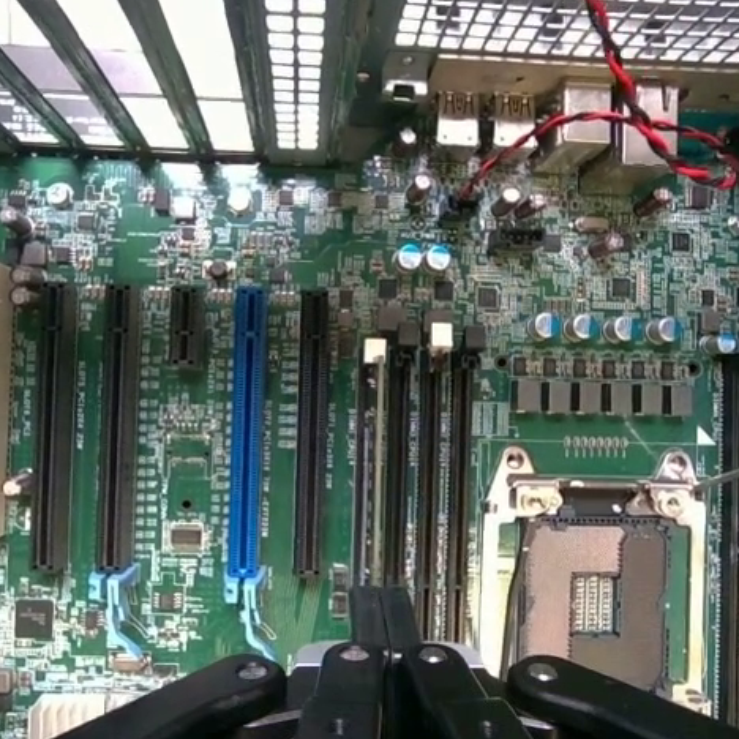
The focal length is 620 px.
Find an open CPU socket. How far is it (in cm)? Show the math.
Position in the image: (600, 578)
Edges: (481, 576), (704, 580)
Apparent size = √((704 − 481)² + (580 − 576)²) = 223 px
Physical size ≈ 7.6 cm
Depth = focal length × physical size ÷ apparent size = 620 × 7.6 ÷ 223 = 21.1 cm
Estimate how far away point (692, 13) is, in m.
0.151
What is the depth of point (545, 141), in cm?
19.4
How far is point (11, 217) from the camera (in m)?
0.189
